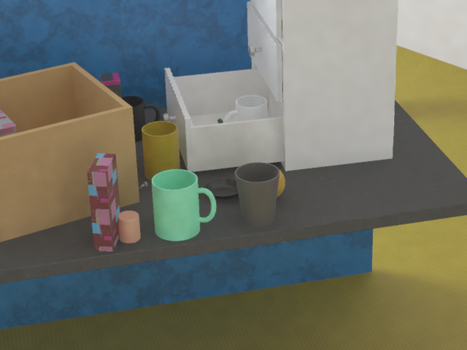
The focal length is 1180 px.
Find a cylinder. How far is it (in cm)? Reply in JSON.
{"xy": [128, 227], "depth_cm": 232.9}
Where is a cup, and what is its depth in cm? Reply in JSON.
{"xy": [257, 192], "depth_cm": 234.3}
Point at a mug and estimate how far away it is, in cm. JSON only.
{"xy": [160, 147], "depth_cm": 254.4}
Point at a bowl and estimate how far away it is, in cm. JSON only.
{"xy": [222, 187], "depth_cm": 253.9}
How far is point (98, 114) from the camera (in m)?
2.376
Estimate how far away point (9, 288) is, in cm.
311.2
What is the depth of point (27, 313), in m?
3.160
